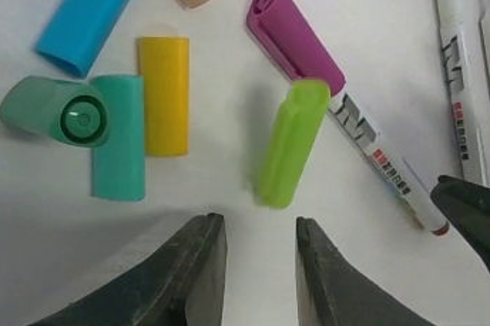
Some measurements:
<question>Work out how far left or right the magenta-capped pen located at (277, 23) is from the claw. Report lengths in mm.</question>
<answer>Close to 4 millimetres to the right.</answer>
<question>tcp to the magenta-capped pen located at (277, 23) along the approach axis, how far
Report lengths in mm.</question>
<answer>51 millimetres ahead.</answer>
